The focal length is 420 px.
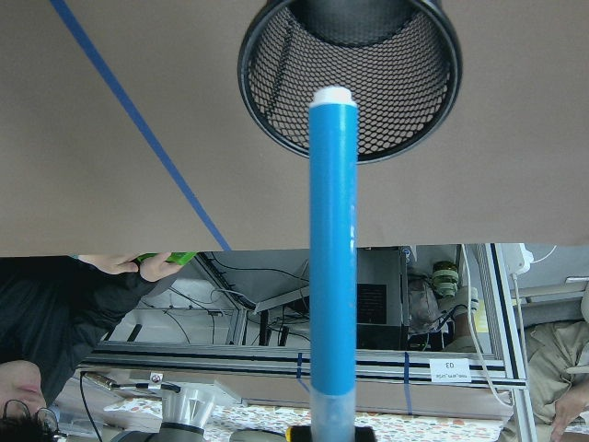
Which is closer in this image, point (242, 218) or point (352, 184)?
point (352, 184)

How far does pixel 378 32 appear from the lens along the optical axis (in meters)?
0.256

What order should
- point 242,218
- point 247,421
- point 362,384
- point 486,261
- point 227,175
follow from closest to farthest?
point 227,175 → point 242,218 → point 362,384 → point 486,261 → point 247,421

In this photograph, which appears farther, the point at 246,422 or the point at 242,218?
the point at 246,422

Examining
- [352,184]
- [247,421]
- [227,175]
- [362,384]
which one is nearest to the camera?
[352,184]

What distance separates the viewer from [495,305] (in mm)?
987

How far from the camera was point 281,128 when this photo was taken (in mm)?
207

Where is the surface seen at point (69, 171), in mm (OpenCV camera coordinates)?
(-216, -46, 406)

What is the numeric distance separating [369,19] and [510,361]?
879mm

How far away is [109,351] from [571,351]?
56.06 inches

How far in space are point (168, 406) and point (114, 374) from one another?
0.175 meters

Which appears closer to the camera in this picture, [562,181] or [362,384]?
[562,181]

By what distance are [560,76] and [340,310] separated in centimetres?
24.6

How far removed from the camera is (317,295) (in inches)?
4.33

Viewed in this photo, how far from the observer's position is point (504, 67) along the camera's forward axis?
264 millimetres

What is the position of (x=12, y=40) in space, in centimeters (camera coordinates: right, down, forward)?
(-19.5, -12.4, 29.1)

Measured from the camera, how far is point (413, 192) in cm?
37.0

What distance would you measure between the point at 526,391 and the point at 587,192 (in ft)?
2.304

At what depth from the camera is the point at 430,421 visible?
114.7cm

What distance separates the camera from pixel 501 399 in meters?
0.919

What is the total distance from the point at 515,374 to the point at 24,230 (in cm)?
92.5

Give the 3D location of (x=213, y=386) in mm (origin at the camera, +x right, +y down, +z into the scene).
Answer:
(-214, 441, 1123)

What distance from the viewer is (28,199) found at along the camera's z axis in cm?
45.4
